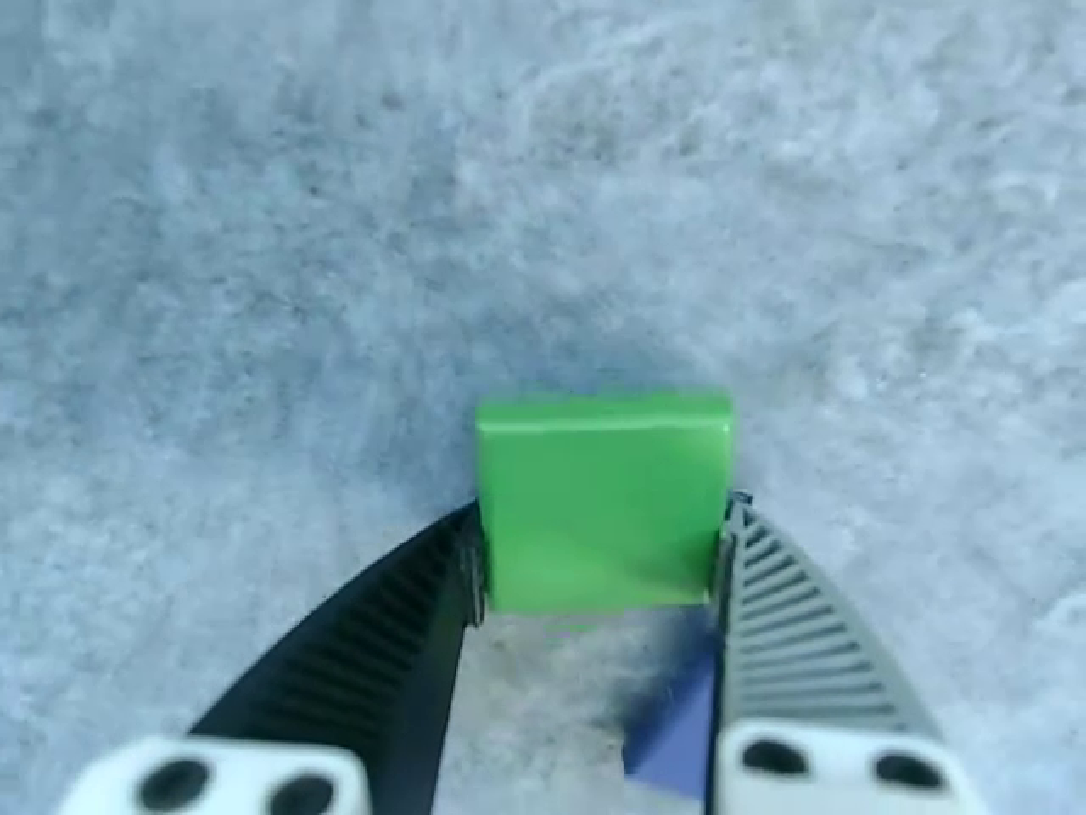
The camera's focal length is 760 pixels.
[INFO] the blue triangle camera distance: 14.0 cm
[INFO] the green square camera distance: 11.0 cm
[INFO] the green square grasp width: 3.5 cm
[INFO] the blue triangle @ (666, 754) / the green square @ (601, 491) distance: 6.1 cm
